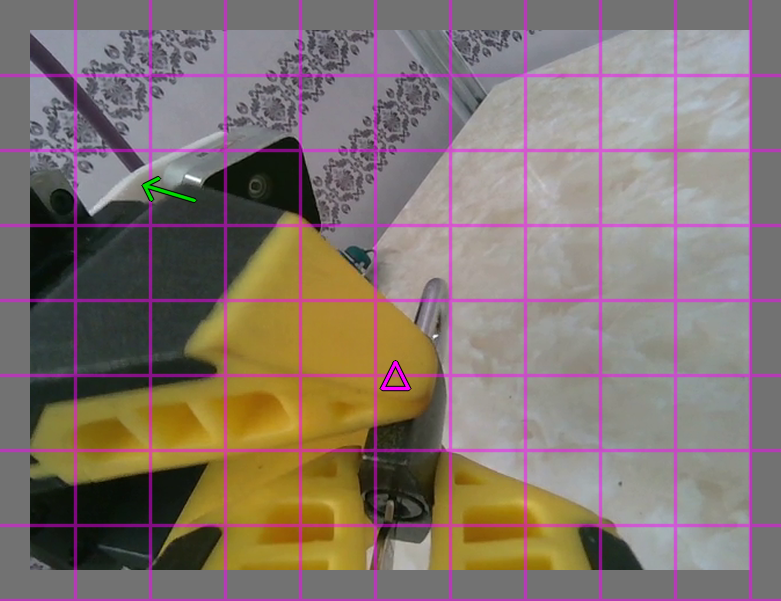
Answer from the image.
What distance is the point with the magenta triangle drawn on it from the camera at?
7.4 centimeters
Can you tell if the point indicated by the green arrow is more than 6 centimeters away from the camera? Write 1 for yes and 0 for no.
1
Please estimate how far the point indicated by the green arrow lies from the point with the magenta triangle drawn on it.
10.9 centimeters
